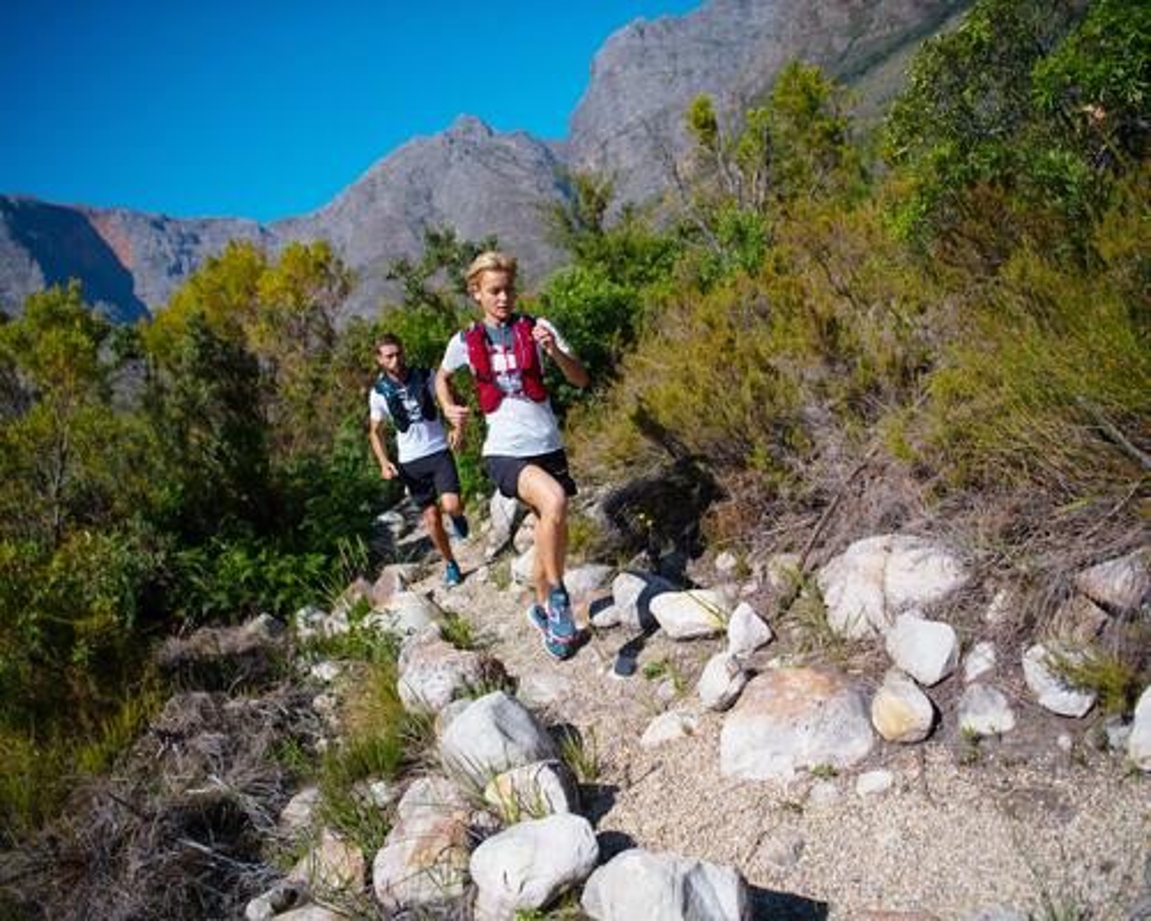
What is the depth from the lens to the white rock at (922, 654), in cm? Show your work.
Edges: (885, 649), (959, 649)
Physical size across the view ≈ 27.6 cm
Size in the image = 959 - 885 = 74 px
Focal length ≈ 690 px
Depth = focal length × physical size / size in the image = 690 × 27.6 / 74 = 257.4 cm
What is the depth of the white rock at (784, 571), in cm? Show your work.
Edges: (782, 553), (782, 590)
Physical size across the view ≈ 18.4 cm
Size in the image = 590 - 553 = 37 px
Depth = focal length × physical size / size in the image = 690 × 18.4 / 37 = 343.1 cm
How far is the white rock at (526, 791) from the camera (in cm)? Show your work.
Edges: (484, 798), (576, 786)
Physical size across the view ≈ 33.4 cm
Size in the image = √((576 - 484)² + (798 - 786)²) = 93 px
Depth = focal length × physical size / size in the image = 690 × 33.4 / 93 = 247.8 cm
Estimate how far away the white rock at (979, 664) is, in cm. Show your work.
Edges: (976, 643), (976, 680)
Physical size across the view ≈ 13.4 cm
Size in the image = 680 - 643 = 37 px
Depth = focal length × physical size / size in the image = 690 × 13.4 / 37 = 249.9 cm
